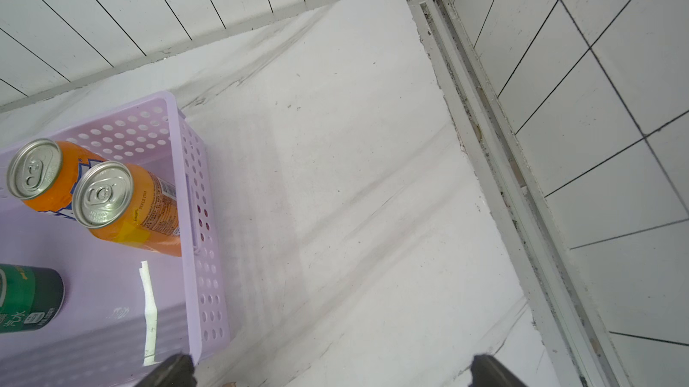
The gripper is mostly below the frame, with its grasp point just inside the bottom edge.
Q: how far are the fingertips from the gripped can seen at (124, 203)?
0.220m
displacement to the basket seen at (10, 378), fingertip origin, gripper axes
Left 0.359m / down 0.213m / forward 0.139m
